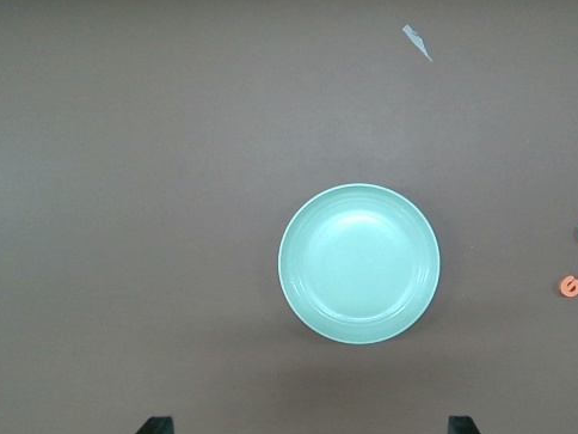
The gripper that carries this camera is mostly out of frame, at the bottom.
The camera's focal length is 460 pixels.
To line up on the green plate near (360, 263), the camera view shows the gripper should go up.
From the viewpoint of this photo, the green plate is fifty-eight centimetres away.
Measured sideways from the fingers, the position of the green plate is three centimetres to the right.
